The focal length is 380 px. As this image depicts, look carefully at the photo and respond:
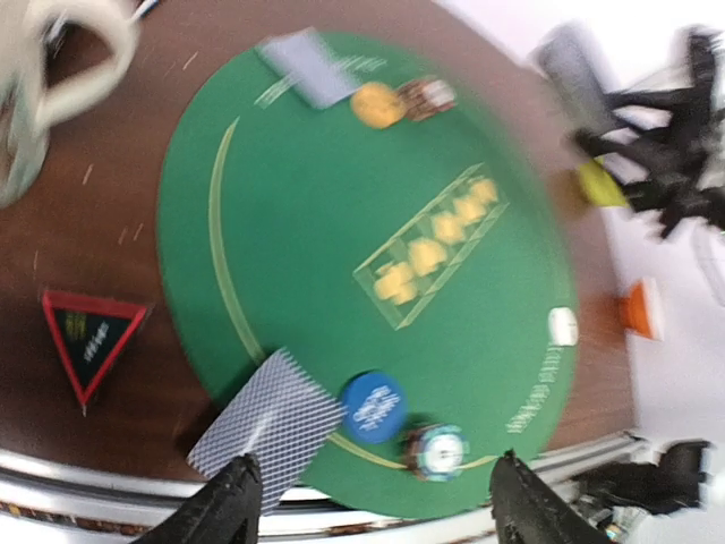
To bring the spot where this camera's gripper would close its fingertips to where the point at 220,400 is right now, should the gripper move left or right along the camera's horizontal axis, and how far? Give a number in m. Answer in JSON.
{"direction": "left", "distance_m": 0.087}

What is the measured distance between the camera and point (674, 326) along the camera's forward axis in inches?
21.49

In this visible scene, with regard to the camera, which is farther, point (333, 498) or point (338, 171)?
point (338, 171)

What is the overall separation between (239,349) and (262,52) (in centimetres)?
24.7

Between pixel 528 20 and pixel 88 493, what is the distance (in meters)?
0.871

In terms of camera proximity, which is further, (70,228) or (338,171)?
(338,171)

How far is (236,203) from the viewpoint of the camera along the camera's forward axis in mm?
232

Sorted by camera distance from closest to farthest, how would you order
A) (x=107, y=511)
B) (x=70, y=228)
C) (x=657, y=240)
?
(x=107, y=511)
(x=70, y=228)
(x=657, y=240)

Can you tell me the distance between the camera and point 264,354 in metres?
0.217

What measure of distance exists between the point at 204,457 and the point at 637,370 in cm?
71.7

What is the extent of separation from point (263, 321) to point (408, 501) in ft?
0.525

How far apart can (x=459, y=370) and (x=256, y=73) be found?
0.962ft

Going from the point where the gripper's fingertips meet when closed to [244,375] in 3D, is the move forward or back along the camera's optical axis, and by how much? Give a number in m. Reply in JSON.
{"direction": "forward", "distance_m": 0.113}

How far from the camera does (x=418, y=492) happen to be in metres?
0.245

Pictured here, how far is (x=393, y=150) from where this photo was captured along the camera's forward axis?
1.079 ft

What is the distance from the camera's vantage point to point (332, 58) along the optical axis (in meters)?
0.322

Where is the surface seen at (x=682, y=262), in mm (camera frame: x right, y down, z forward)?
(578, -39, 551)

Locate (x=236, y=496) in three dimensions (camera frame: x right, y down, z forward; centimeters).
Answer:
(-3.2, 5.0, 7.6)

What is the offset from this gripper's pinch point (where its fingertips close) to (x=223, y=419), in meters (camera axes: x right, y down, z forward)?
(-0.082, 0.021, 0.093)

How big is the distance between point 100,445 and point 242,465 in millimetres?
134

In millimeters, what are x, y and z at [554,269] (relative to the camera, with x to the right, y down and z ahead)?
(222, -17, 432)

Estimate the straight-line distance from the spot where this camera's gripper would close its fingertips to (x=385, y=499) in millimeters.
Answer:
166

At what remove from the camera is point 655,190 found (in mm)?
198

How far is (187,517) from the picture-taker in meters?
0.060

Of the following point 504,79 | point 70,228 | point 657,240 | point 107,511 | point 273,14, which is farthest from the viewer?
point 657,240

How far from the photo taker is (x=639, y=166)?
19.4 cm

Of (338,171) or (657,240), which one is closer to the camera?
(338,171)
